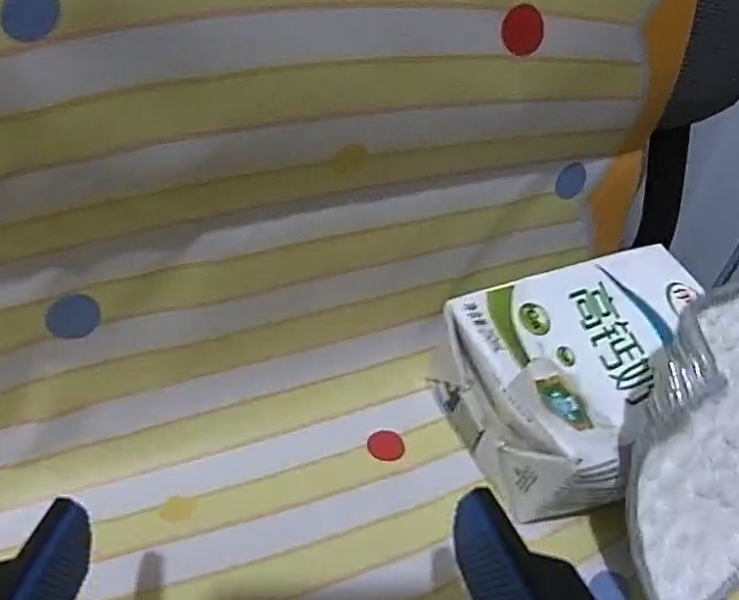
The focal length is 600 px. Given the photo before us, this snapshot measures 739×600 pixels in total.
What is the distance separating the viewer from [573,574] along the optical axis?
8.7 cm

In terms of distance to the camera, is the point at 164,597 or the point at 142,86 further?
the point at 164,597

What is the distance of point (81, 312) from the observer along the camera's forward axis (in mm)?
143

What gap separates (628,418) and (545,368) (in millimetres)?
31

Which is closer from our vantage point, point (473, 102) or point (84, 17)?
point (84, 17)

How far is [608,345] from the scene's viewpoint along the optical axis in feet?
0.622

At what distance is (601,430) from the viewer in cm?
16.8

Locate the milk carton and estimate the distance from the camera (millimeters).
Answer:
[563,385], 176 millimeters

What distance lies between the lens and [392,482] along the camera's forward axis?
18.3cm

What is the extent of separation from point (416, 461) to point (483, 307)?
5.3 cm

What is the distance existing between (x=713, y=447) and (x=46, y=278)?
7.86 inches

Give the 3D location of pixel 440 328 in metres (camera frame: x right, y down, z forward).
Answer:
(0.026, 0.010, 0.215)

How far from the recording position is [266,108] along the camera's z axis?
0.433ft

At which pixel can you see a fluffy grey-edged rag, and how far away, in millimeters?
(734,438), 171 millimeters

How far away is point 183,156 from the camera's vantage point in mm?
129

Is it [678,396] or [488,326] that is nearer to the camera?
[678,396]

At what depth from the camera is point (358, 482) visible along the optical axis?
18.1 centimetres

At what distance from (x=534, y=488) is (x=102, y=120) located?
6.00 inches

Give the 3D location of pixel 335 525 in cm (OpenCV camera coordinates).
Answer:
(-0.9, 6.6, 16.8)
